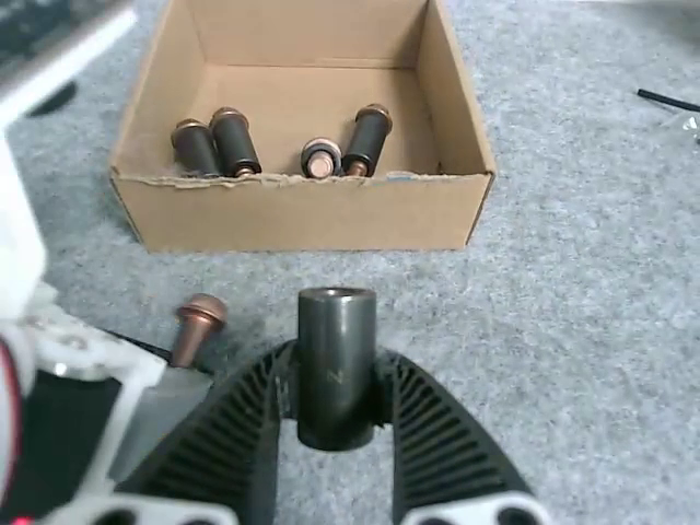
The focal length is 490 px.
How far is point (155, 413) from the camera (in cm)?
14.0
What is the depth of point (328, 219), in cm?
22.3
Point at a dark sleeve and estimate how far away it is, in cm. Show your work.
Position in the image: (336, 361)
Endpoints: (298, 369), (374, 368)
Size in the image = √((374 − 298)² + (369 − 368)²) = 76 px
Actual size ≈ 1.9 cm
Depth = focal length × actual size ÷ size in the image = 490 × 1.9 ÷ 76 = 12.2 cm
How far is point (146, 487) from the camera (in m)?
0.08
